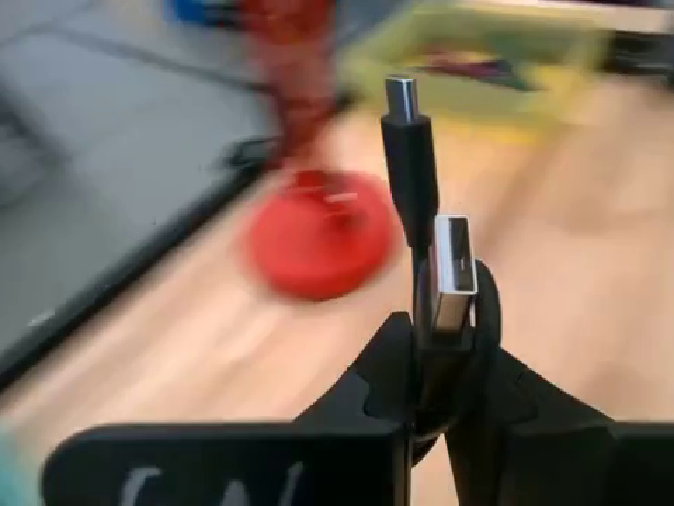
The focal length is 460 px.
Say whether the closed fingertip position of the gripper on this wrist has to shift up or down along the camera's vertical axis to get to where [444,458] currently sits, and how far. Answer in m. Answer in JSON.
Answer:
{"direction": "down", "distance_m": 0.111}

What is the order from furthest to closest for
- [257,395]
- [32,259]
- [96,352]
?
[32,259] > [96,352] > [257,395]

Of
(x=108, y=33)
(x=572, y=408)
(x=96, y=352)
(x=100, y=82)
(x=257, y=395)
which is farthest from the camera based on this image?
(x=108, y=33)

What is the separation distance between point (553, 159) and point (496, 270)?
15.7 centimetres

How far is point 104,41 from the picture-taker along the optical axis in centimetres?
358.4

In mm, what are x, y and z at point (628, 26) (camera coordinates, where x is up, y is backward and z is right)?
(295, -550, 377)

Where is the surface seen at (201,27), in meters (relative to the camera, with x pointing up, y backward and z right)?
(1.640, -3.422, -0.974)

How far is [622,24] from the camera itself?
55.6 cm

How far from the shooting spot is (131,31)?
3618 millimetres

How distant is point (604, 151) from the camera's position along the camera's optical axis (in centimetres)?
43.1

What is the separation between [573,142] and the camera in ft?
1.48

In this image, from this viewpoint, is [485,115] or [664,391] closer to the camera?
[664,391]

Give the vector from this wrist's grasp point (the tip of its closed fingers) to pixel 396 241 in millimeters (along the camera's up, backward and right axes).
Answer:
(31, -297, 33)

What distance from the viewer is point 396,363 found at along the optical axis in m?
0.08

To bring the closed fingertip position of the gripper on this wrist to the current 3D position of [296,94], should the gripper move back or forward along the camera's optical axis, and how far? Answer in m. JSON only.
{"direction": "forward", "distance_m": 0.198}

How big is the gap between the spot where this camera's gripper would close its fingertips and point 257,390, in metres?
0.27

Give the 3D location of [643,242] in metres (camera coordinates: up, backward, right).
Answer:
(0.009, -0.350, 0.254)

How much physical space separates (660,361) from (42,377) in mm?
483

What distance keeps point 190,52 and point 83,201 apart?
146.7 cm

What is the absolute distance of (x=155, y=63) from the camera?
3.16 metres

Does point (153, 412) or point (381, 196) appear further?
point (381, 196)

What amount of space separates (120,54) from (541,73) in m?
3.54

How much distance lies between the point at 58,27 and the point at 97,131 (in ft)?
6.36

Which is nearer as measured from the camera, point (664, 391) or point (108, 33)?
point (664, 391)

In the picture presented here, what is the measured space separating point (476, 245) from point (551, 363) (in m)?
0.12

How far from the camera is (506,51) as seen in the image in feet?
1.91

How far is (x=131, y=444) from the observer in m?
0.04
